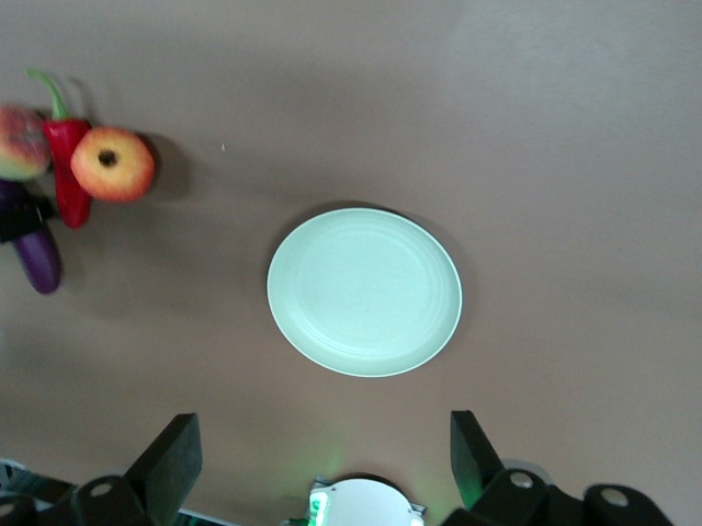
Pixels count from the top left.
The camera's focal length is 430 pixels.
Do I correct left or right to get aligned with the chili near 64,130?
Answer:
left
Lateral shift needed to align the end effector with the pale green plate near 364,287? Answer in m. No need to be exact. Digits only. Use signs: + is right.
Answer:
0.03
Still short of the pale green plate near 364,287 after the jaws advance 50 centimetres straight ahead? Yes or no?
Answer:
No
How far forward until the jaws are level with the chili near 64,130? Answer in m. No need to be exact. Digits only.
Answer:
0.30
